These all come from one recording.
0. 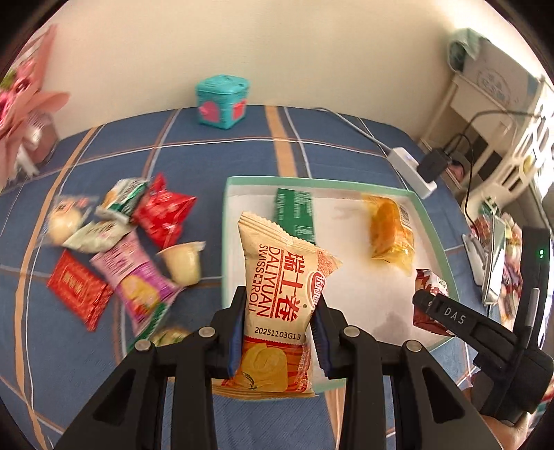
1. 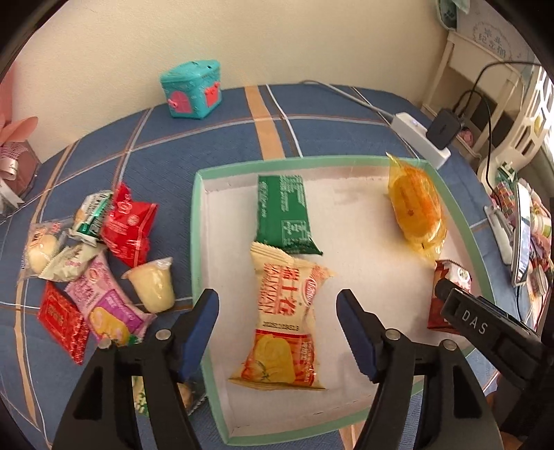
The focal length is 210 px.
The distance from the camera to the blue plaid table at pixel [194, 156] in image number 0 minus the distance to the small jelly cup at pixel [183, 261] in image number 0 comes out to 106 mm.
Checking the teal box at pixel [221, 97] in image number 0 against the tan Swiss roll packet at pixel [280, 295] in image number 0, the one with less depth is the tan Swiss roll packet.
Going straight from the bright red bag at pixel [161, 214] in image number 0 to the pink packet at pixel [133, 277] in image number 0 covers 69 mm.
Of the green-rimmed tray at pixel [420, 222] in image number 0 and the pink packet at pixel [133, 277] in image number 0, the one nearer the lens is the pink packet.
